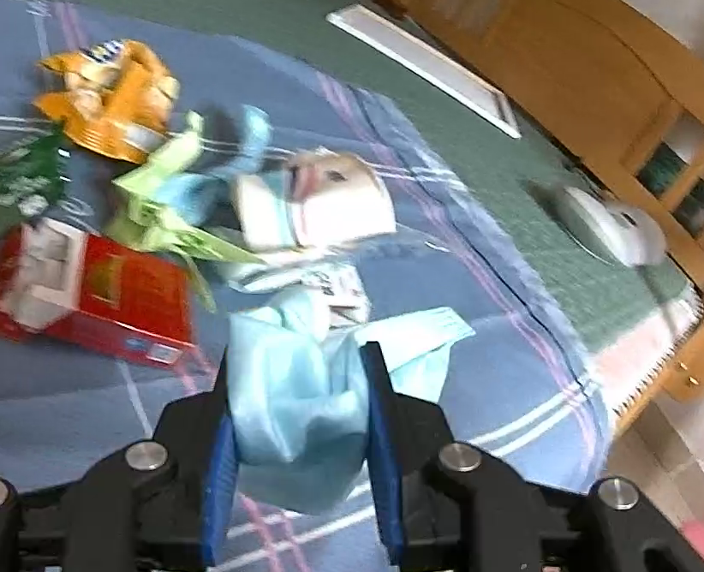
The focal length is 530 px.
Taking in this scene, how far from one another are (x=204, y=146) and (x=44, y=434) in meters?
0.291

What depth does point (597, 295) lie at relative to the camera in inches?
26.83

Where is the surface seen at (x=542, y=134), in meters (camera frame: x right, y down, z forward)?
(0.537, -0.407, 1.352)

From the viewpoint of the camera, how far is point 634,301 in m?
0.760

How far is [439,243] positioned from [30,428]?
0.410 m

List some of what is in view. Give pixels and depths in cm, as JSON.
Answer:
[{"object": "red box", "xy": [98, 294], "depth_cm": 22.6}, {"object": "paper cup", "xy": [321, 208], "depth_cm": 30.3}, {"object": "pale blue face mask", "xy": [300, 405], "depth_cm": 9.5}, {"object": "orange wrapper", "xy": [116, 105], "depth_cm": 29.1}]

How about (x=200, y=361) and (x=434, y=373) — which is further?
(x=200, y=361)

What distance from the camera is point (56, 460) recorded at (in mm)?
186

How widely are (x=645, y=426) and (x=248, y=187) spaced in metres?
1.394

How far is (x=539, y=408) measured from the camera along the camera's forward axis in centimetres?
41.3

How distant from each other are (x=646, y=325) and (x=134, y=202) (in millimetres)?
746

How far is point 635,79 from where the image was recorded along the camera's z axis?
114.7 centimetres

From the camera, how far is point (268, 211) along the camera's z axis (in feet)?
0.981

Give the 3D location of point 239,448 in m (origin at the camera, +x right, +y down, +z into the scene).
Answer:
(-0.020, 0.031, 0.094)

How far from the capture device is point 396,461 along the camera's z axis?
8.2 centimetres

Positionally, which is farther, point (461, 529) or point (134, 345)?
point (134, 345)

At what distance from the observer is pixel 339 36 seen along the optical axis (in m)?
0.969

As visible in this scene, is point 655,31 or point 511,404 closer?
point 511,404
